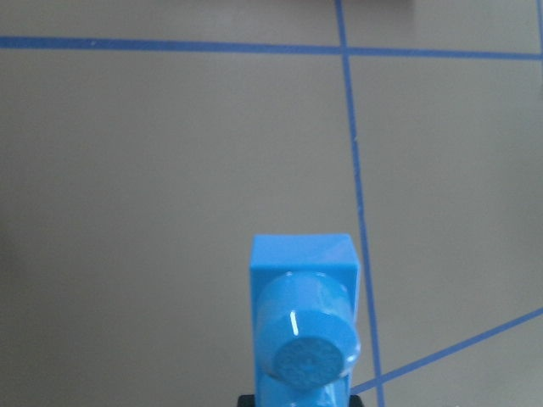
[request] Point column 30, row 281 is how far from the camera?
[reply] 328 millimetres
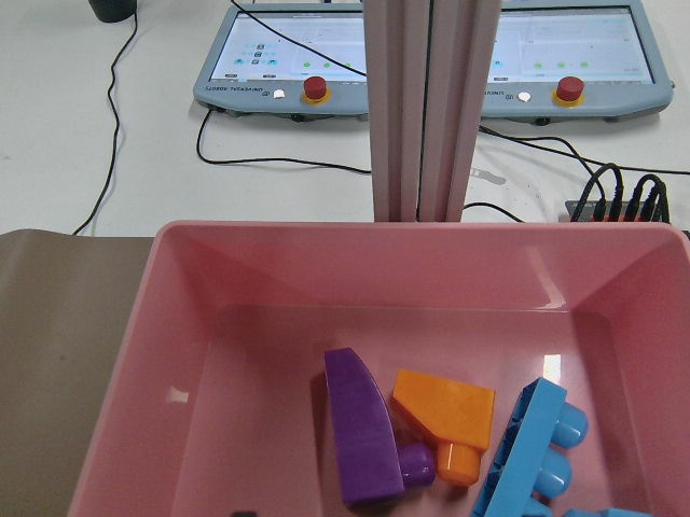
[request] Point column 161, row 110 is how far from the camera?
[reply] 708 millimetres
